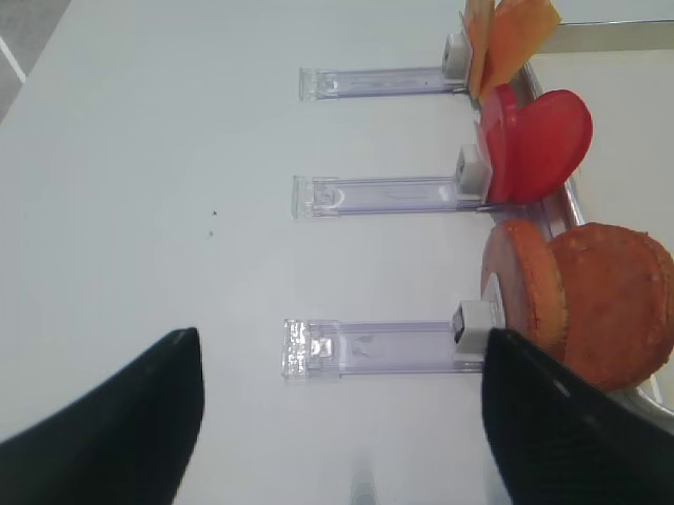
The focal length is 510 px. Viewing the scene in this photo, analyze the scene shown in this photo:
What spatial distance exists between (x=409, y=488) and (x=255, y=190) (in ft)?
0.79

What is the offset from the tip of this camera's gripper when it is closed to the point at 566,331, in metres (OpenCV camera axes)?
(0.103, 0.019, 0.117)

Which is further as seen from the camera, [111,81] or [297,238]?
[111,81]

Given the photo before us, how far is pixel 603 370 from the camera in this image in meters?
0.26

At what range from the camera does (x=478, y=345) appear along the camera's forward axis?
30.3 cm

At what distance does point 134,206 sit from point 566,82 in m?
0.39

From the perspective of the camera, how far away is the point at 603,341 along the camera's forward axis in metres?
0.27

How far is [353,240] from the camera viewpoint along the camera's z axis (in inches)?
15.04

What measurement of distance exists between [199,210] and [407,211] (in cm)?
16.2

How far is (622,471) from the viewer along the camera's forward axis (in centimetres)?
6.5

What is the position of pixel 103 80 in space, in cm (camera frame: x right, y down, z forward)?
(-23.2, -14.7, 51.5)

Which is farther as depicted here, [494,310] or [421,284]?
[421,284]

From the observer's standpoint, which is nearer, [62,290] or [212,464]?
[212,464]

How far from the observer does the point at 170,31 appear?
561mm

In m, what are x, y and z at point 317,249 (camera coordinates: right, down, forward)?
(-0.015, 0.015, 0.378)

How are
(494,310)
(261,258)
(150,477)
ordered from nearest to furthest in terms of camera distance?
(150,477)
(494,310)
(261,258)

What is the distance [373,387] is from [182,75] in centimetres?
36.3

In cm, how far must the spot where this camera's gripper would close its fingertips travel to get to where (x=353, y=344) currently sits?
21.8

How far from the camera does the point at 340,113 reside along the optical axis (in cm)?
46.7

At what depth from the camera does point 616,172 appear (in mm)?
409

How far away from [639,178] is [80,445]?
43.4 centimetres

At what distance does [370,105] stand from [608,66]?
0.740 feet

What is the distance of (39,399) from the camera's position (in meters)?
0.32

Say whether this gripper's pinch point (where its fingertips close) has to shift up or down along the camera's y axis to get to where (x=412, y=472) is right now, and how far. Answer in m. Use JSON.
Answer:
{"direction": "down", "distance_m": 0.107}

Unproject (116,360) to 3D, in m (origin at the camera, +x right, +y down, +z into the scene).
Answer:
(-0.143, 0.085, 0.335)

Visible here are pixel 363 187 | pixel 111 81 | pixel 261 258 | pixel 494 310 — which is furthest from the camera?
pixel 111 81

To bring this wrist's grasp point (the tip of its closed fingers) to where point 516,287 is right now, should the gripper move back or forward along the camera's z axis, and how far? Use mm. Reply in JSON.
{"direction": "forward", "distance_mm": 135}
